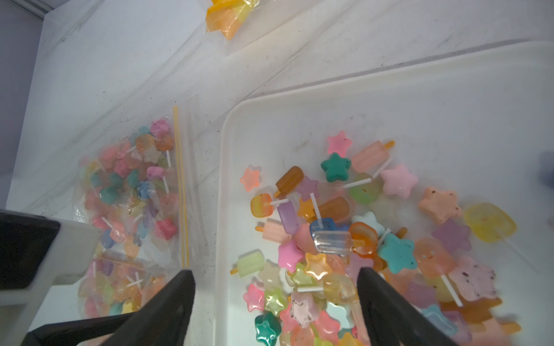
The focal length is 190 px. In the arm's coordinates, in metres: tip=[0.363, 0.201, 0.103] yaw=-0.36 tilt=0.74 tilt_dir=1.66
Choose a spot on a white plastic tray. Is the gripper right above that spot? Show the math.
White plastic tray: at (464, 111)
Where the gripper would land: (306, 251)
Error right in the image ≈ 0.120 m
Error up in the image ≈ 0.100 m
Image right, in the arm's axes = (cos(yaw), sin(yaw)) = (cos(-0.36), sin(-0.36)) = (0.936, -0.352)
Image up, in the arm's axes = (-sin(yaw), cos(yaw)) = (0.352, 0.936)
Move = error right × image right + error up × image up = 0.120 × (0.936, -0.352) + 0.100 × (0.352, 0.936) = (0.148, 0.051) m
Goal = tip + move = (0.363, 0.201) + (0.148, 0.051) = (0.511, 0.252) m
Distance to move = √(0.148² + 0.051²) = 0.157 m
Lined up (within 0.02 m)? 0.157 ≥ 0.02, so no
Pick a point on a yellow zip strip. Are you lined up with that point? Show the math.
Yellow zip strip: at (176, 114)
Where the gripper would land: (306, 251)
Error right in the image ≈ -0.170 m
Error up in the image ≈ 0.144 m
Image right, in the arm's axes = (cos(yaw), sin(yaw)) = (cos(-0.36), sin(-0.36)) = (0.936, -0.352)
Image up, in the arm's axes = (-sin(yaw), cos(yaw)) = (0.352, 0.936)
Move = error right × image right + error up × image up = -0.170 × (0.936, -0.352) + 0.144 × (0.352, 0.936) = (-0.108, 0.195) m
Goal = tip + move = (0.363, 0.201) + (-0.108, 0.195) = (0.255, 0.396) m
Distance to move = √((-0.108)² + 0.195²) = 0.223 m
Lined up (within 0.02 m)? 0.223 ≥ 0.02, so no
